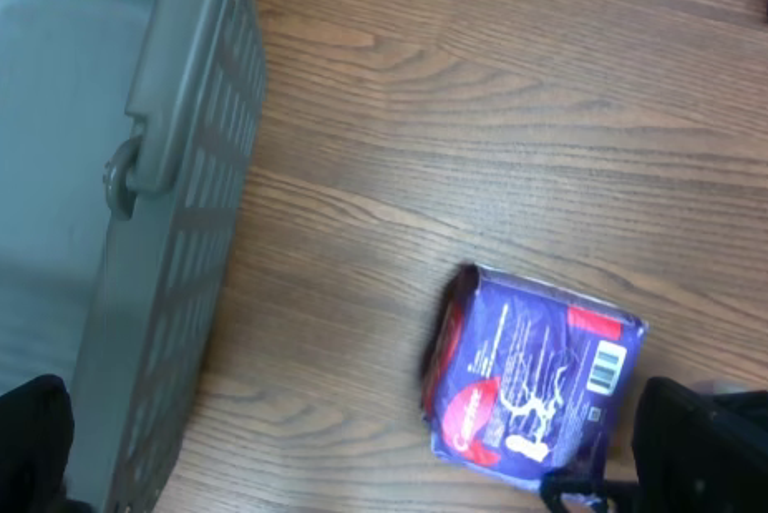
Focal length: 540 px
Q1. How do I reposition the tool tip sideways and up or down so it's aimed at the basket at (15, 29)?
A1. 0.257 metres to the left and 0.020 metres up

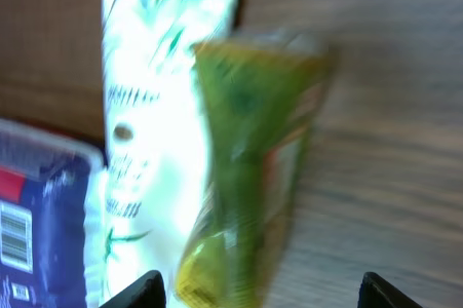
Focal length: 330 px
Q2. How do I reposition the tool tip sideways and up or down so it's aimed at the packet at (20, 176)?
A2. 0.110 metres to the left and 0.005 metres up

